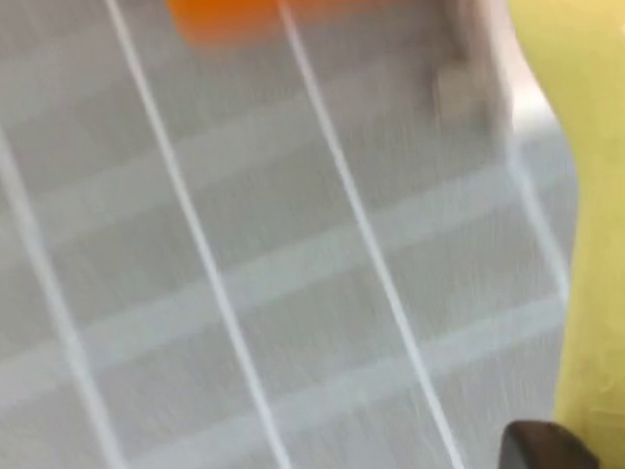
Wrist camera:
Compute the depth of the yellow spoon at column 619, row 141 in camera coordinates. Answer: 4.9 inches
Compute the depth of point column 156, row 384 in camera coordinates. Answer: 11.6 inches
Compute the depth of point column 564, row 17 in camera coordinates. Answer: 5.0 inches
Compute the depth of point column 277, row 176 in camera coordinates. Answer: 11.7 inches
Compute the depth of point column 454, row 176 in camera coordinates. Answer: 11.8 inches
